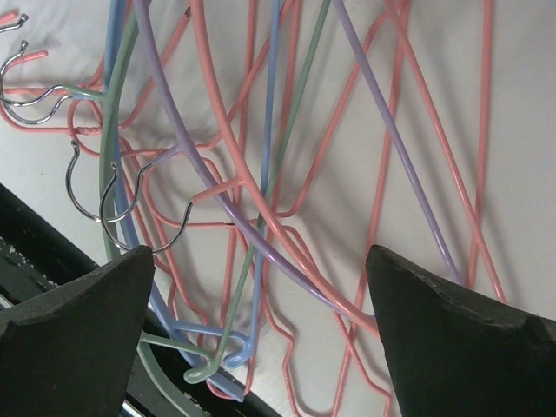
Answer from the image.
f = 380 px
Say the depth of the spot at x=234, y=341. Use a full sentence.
The camera sees the spot at x=234, y=341 at a depth of 29.1cm.
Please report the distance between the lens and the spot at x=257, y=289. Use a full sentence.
The spot at x=257, y=289 has a depth from the camera of 27.5cm.
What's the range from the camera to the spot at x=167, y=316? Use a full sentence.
From the viewpoint of this photo, the spot at x=167, y=316 is 27.8cm away.
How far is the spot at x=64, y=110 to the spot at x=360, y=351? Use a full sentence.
The 3D distance between the spot at x=64, y=110 and the spot at x=360, y=351 comes to 28.3cm.
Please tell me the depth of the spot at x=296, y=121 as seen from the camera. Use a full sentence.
The camera sees the spot at x=296, y=121 at a depth of 24.7cm.
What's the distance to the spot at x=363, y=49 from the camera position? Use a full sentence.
Relative to the camera, the spot at x=363, y=49 sits at a depth of 23.1cm.
